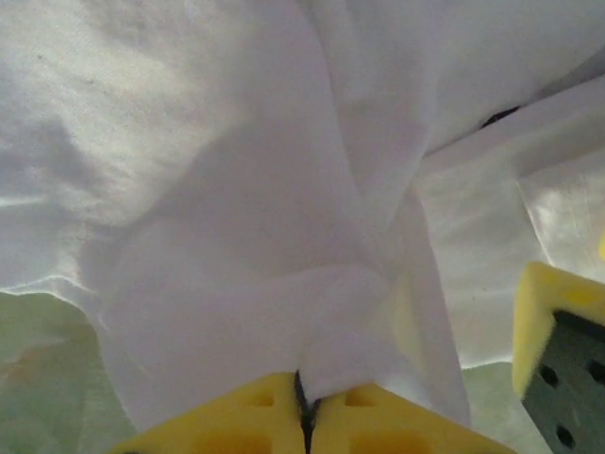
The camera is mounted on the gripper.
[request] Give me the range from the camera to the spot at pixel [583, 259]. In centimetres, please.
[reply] About 20.7 centimetres
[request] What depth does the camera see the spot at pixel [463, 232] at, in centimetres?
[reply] About 20.2 centimetres
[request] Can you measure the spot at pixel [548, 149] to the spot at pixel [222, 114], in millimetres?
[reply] About 126 millimetres
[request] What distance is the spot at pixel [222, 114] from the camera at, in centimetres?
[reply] About 14.1 centimetres
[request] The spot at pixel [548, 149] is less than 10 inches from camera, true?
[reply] Yep
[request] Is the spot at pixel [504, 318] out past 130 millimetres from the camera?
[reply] Yep
